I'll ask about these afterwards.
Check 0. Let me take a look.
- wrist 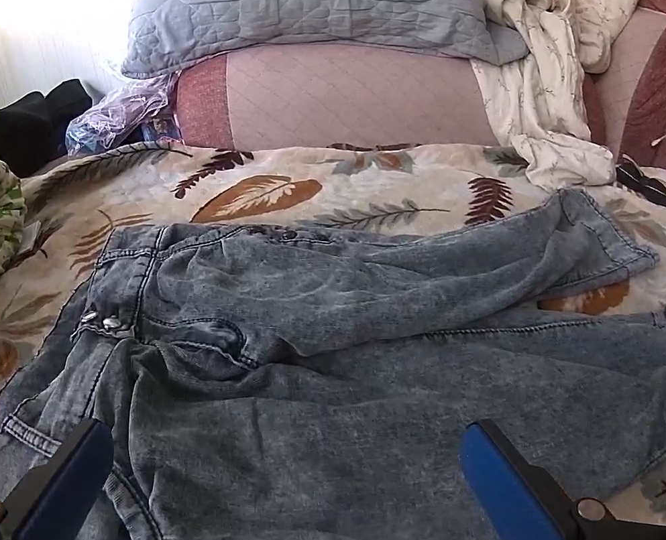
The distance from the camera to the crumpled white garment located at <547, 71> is 56 cm.
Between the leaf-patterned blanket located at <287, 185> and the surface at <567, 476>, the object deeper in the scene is the leaf-patterned blanket located at <287, 185>.
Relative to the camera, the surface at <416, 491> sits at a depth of 19 cm.
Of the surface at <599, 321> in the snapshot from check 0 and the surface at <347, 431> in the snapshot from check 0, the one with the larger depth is the surface at <599, 321> in the snapshot from check 0.
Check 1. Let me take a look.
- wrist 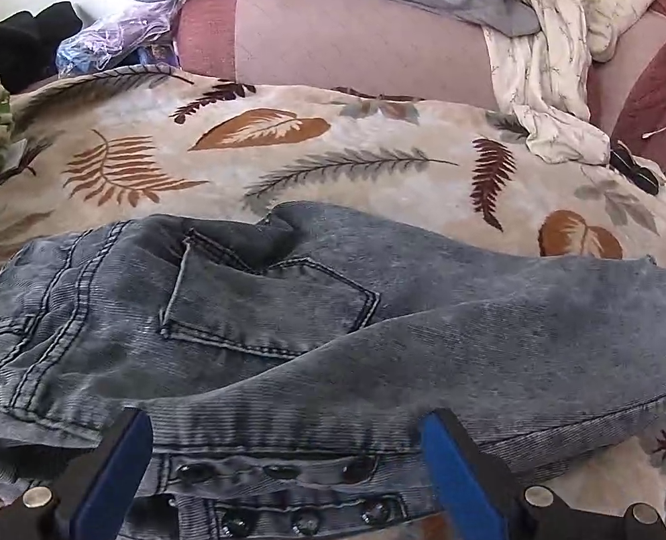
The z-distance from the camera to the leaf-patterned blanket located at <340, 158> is 44 cm.
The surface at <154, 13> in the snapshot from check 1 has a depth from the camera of 53 cm.
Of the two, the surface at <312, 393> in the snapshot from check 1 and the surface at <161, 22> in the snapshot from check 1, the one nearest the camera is the surface at <312, 393> in the snapshot from check 1.
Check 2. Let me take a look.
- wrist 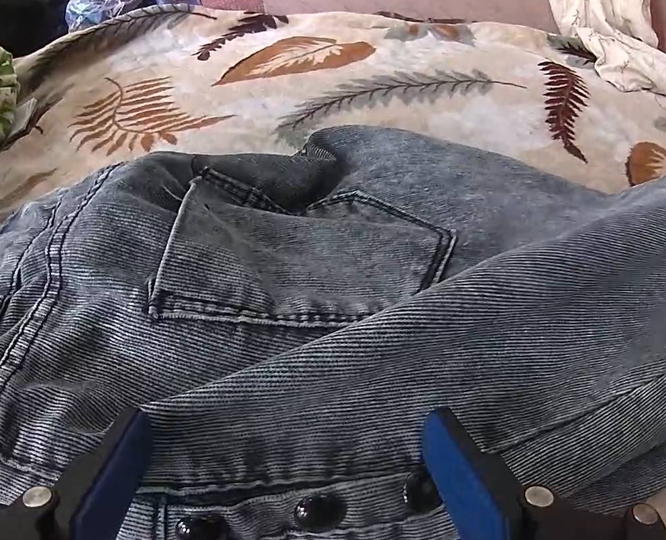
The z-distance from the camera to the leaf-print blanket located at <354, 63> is 38 cm.
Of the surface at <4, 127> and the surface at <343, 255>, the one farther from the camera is the surface at <4, 127>.
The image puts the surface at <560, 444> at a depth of 11 cm.
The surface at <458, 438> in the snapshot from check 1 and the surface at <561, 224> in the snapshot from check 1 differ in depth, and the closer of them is the surface at <458, 438> in the snapshot from check 1.
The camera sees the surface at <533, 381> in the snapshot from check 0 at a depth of 26 cm.
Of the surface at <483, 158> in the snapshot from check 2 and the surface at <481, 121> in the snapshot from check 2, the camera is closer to the surface at <483, 158> in the snapshot from check 2.
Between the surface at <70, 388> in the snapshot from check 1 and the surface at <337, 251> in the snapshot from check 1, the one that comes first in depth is the surface at <70, 388> in the snapshot from check 1.
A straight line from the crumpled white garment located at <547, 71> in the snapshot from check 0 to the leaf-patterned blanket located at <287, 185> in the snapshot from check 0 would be 48 cm long.
